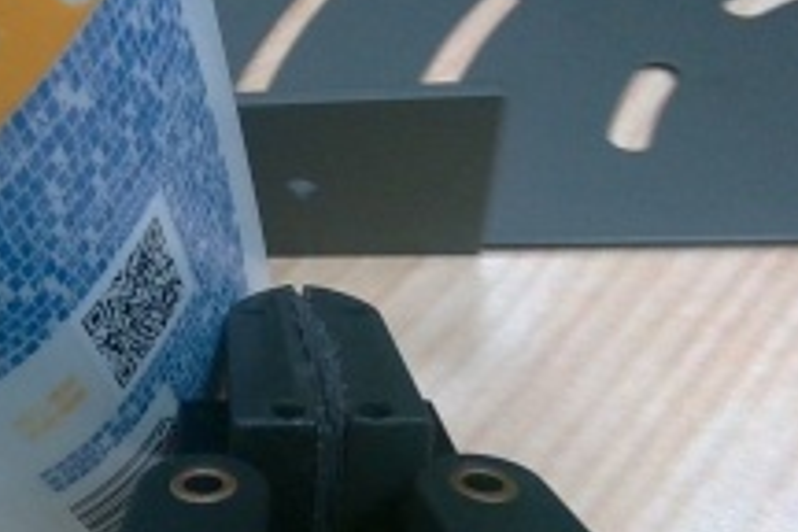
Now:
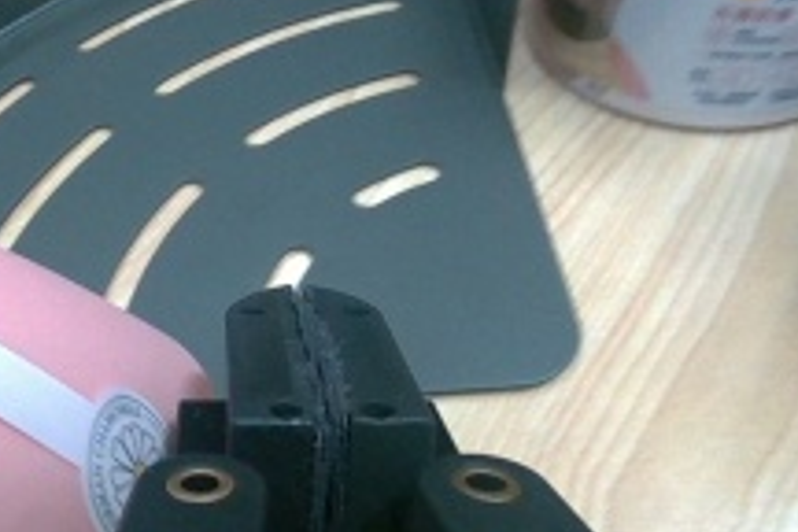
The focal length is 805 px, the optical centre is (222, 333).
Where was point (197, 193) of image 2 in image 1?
[513, 1]
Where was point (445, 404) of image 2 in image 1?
out of view
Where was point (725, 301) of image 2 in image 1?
out of view
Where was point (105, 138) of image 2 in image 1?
out of view
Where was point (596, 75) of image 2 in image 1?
out of view
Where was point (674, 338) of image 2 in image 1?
out of view
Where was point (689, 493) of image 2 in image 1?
out of view
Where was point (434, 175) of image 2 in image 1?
out of view
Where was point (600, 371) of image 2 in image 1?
out of view
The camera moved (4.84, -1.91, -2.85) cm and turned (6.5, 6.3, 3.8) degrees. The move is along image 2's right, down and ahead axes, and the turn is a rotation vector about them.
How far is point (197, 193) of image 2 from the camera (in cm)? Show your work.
Match in image 1: (513, 1)
Lens distortion: small
Without the rotation = (513, 1) rotated by (-6.5, -6.3, -3.8) degrees = (389, 98)
Disparity in x = 389 - 197 = 192 px
Pixels from centre = 389 - 222 = 167 px
Depth = (focal length * move right - pixels from centre * move ahead) / disparity = (805 * 4.84 - 167 * (-2.85)) / 192 = (3896.2 - (-475.95)) / 192 = 4372.15 / 192 = 22.8 cm
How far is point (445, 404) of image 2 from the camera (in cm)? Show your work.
Match in image 1: out of view, so can't triangulate
Estimated depth: about 17.8 cm
